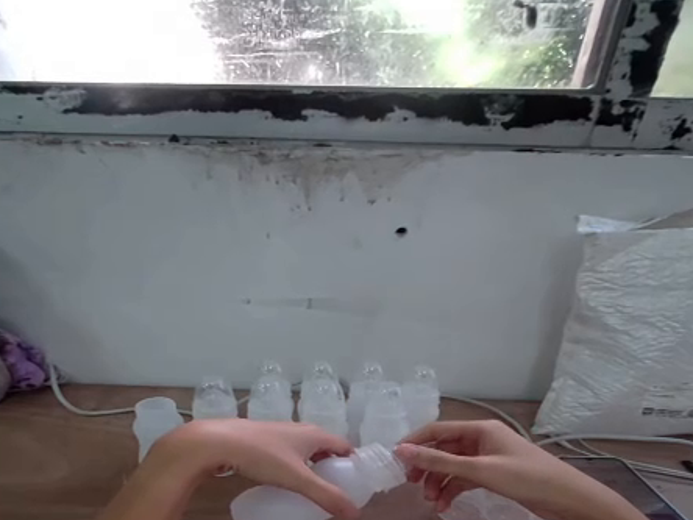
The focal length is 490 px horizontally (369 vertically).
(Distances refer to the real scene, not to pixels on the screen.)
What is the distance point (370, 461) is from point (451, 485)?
2.62 inches

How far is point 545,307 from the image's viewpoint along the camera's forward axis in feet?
2.227

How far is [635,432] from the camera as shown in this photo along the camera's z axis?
54.7 cm

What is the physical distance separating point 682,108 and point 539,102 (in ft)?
0.647

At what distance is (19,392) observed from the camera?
638 mm

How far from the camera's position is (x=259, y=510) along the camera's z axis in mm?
268

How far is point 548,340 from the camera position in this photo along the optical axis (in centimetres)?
68.4

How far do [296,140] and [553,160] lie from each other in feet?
0.967

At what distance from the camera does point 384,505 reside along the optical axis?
16.10 inches

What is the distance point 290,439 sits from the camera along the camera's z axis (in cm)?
27.4

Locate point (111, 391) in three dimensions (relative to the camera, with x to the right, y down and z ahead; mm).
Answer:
(-338, 242, 656)

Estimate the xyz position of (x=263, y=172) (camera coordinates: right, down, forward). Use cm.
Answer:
(-9.8, -12.7, 63.7)

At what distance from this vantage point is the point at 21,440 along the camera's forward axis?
1.640ft

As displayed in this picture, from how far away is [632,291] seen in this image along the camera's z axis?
572 mm

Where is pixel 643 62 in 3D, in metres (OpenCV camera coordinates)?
(0.317, -0.264, 0.663)

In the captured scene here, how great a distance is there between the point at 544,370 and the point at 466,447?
1.429 feet

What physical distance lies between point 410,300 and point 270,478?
0.445 metres
